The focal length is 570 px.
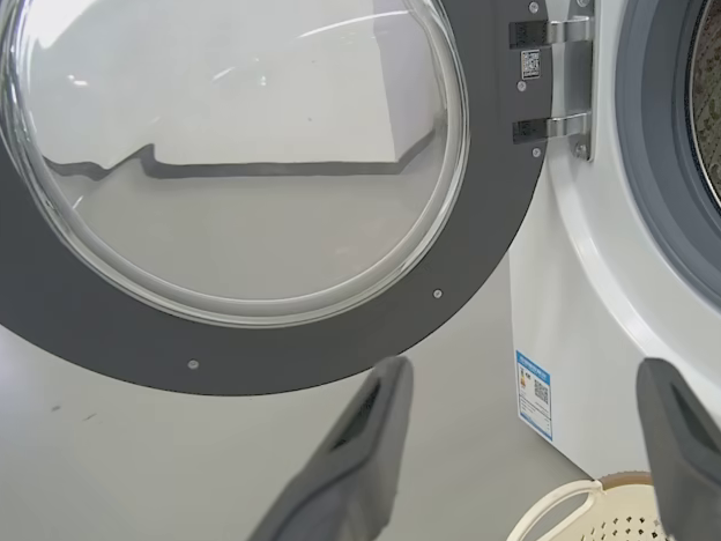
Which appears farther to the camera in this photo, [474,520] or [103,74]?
[474,520]

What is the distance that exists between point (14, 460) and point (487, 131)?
0.767 metres

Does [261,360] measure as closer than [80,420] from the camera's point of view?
Yes

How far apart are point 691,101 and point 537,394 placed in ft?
1.238

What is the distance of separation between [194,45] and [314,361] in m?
0.250

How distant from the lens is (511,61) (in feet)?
1.398

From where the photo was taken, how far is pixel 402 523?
2.070ft

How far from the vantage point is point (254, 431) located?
81.5 centimetres

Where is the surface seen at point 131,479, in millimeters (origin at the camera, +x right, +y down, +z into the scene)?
(-279, 261, 779)

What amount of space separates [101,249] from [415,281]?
0.732 ft

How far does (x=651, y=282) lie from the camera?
17.60 inches

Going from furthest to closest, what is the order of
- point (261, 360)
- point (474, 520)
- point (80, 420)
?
point (80, 420), point (474, 520), point (261, 360)

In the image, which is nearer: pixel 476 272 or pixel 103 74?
pixel 103 74

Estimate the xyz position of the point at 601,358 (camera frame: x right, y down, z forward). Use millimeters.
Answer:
(233, 88, 517)

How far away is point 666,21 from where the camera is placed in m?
0.385

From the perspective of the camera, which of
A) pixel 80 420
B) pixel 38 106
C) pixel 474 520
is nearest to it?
pixel 38 106

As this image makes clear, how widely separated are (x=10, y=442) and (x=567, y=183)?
2.679ft

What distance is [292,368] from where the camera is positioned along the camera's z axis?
492mm

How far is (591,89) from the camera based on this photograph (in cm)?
44.3

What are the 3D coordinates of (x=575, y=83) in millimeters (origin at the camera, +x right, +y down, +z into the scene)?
(177, -157, 447)

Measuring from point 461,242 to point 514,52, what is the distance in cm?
15.8

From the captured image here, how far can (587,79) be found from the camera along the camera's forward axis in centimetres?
44.1

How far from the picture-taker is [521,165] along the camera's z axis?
1.518 feet
